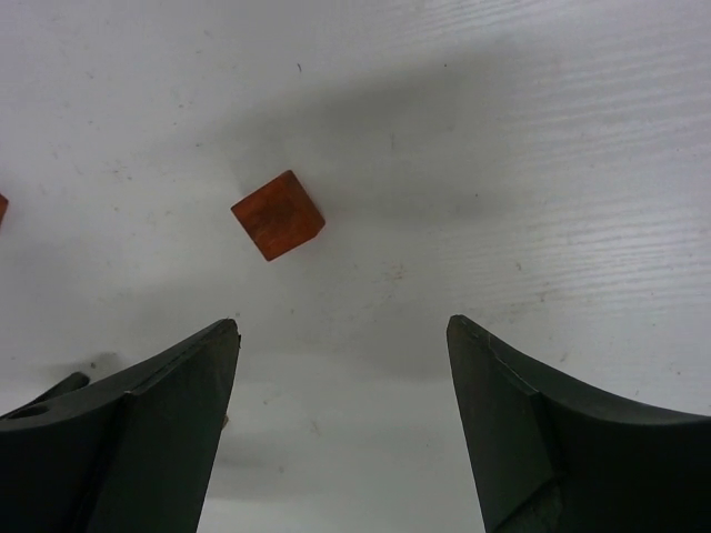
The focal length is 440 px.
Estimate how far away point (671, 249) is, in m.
0.17
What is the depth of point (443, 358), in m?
0.22
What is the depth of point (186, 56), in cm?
17.9
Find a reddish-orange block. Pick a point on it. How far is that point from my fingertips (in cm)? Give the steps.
Where the fingertips would meet: at (342, 326), depth ≈ 14.9 cm
Reddish-orange block: at (278, 215), depth ≈ 18.9 cm
Forward = object depth - fingertip depth = 18.9 - 14.9 = 4.0 cm
Right of the fingertips ≈ -2.9 cm
Down from the fingertips ≈ -4.2 cm
Total distance = sqrt(forward^2 + right^2 + down^2) = sqrt(4.0^2 + (-2.9)^2 + (-4.2)^2) = 6.5 cm
